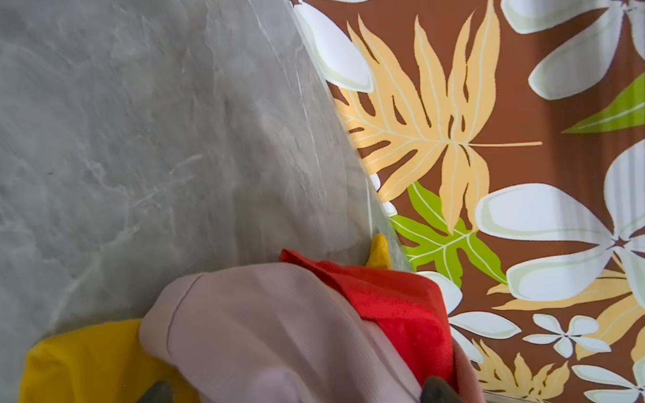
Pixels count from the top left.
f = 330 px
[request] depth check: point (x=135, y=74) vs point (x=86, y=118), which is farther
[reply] point (x=135, y=74)
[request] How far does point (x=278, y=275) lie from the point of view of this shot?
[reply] roughly 6.7 inches
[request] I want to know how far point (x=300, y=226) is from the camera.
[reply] roughly 11.1 inches
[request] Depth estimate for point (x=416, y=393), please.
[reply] roughly 6.2 inches
